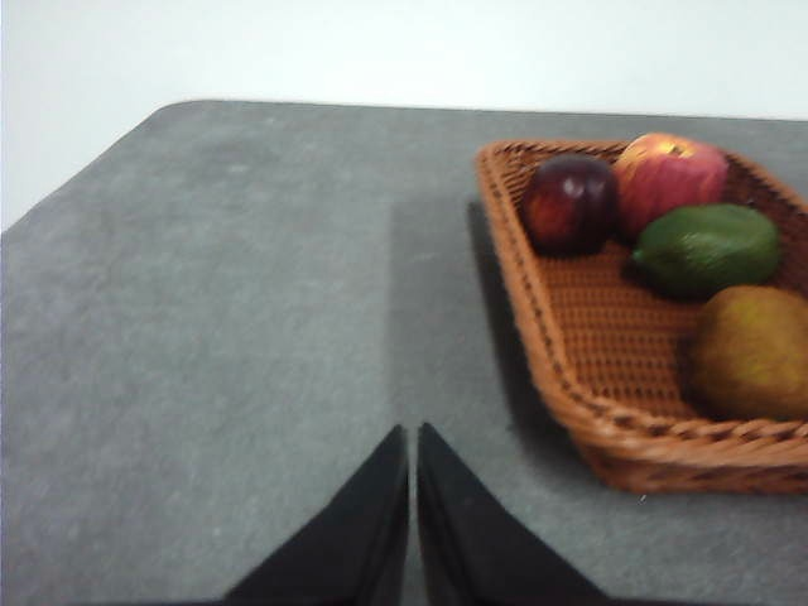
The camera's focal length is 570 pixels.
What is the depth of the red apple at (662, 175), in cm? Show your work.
True span ≈ 6.8 cm
Opposite edges: (617, 196), (718, 151)
Span in pixels = √((718 - 617)² + (196 - 151)²) = 111 px
Distance from the camera = focal length · true span / span in pixels = 570 · 6.8 / 111 = 34.9 cm
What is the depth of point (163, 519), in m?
0.22
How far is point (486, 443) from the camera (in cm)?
26.0
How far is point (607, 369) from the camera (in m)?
0.29
